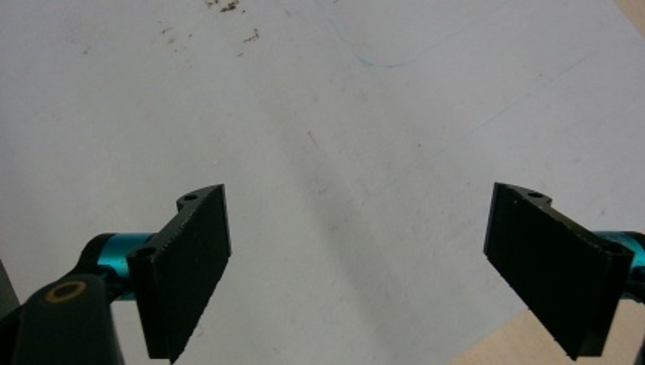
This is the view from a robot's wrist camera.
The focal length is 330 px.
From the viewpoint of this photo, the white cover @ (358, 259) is 23.3 centimetres away.
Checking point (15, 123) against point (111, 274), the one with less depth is point (111, 274).
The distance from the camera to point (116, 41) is 26.3 centimetres.
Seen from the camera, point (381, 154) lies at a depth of 24.6 centimetres.
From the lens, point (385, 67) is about 25.7 centimetres away.
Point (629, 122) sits 24.9 centimetres from the camera.
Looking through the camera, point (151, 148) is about 24.8 centimetres away.
